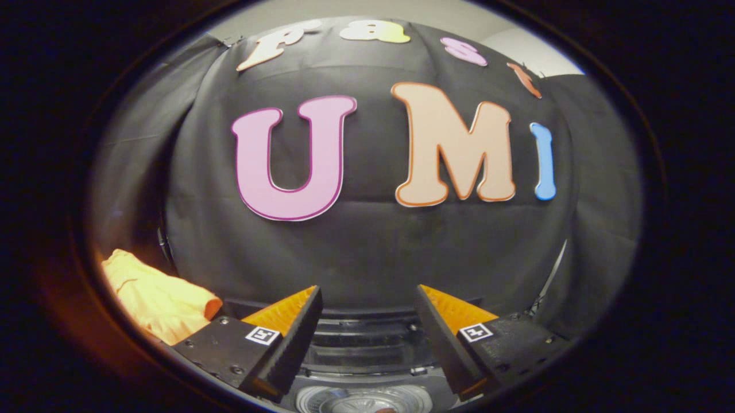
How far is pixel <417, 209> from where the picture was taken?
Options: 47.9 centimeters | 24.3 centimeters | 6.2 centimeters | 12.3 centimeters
47.9 centimeters
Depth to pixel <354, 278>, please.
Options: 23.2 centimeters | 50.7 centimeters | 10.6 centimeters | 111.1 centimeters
50.7 centimeters
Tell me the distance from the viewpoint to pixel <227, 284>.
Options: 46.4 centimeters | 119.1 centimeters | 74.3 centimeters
46.4 centimeters
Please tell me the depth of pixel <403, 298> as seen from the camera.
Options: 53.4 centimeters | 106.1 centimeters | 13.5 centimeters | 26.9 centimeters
53.4 centimeters
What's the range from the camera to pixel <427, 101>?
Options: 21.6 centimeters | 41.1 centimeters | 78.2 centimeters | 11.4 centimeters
41.1 centimeters
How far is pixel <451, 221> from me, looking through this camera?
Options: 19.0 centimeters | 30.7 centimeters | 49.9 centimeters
49.9 centimeters
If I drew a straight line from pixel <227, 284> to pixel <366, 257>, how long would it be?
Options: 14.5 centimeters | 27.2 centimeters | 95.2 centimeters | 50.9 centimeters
50.9 centimeters
